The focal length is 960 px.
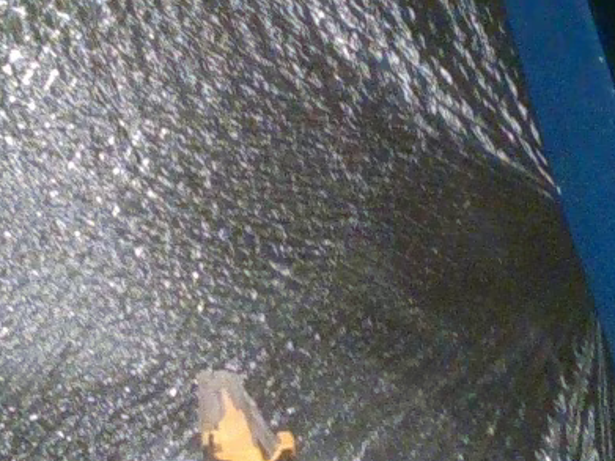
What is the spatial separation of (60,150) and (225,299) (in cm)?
9.7

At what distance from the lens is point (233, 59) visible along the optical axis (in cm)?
44.8

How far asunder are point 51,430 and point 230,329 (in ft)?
0.284

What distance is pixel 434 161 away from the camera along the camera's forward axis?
465mm

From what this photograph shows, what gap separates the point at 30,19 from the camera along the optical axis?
1.402 feet

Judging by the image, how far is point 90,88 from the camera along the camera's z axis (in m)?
0.427

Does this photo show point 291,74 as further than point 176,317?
Yes

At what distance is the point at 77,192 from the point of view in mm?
414

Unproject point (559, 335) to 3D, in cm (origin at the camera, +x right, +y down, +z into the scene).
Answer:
(11.8, 5.0, 45.7)

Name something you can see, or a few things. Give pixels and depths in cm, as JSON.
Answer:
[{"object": "black mat", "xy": [55, 221], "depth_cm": 40.8}]

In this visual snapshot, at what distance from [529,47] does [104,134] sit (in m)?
0.234

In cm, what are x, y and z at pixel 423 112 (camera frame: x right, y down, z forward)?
(5.6, -5.7, 46.9)

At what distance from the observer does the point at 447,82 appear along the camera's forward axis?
18.73 inches

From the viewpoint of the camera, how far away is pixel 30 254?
0.401 metres

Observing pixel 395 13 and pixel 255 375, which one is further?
pixel 395 13

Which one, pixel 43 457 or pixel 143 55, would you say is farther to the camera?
pixel 143 55

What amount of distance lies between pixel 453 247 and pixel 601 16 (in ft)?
0.558

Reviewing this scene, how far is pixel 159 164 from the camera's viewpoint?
16.80 inches
